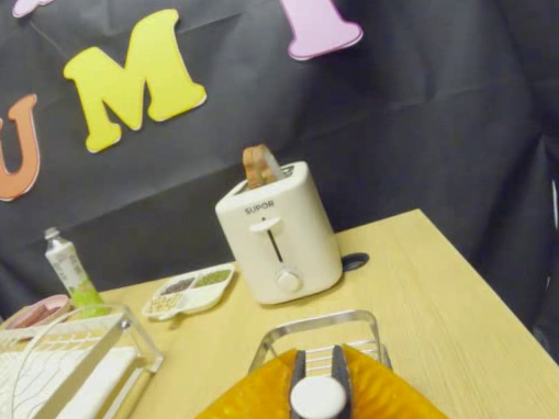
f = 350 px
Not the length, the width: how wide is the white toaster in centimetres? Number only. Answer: 12.1
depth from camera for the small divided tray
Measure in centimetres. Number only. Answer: 53.0
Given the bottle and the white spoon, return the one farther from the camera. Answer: bottle
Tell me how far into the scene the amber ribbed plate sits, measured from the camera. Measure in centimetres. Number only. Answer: 8.5
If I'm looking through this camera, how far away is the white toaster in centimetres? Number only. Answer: 39.0
